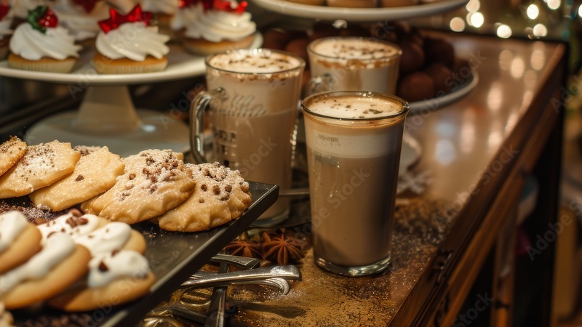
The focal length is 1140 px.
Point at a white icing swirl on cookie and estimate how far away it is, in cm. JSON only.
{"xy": [32, 266], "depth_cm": 68.3}
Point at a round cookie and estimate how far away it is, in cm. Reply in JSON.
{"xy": [40, 275], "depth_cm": 68.2}
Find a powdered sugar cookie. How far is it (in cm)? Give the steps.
Location: (144, 188)
Edges: (86, 211), (189, 171)
Size in pixels = √((189 − 86)² + (211 − 171)²) = 110 px
True size ≈ 7.8 cm
Depth = focal length × true size / size in pixels = 1140 × 7.8 / 110 = 80.8 cm
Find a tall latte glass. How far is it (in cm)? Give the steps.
Location: (353, 177)
Edges: (351, 275), (354, 91)
Size in pixels = √((354 − 351)² + (275 − 91)²) = 184 px
True size ≈ 13.9 cm
Depth = focal length × true size / size in pixels = 1140 × 13.9 / 184 = 86.1 cm
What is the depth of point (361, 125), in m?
0.84
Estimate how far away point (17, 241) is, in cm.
69.3
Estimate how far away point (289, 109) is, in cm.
95.4
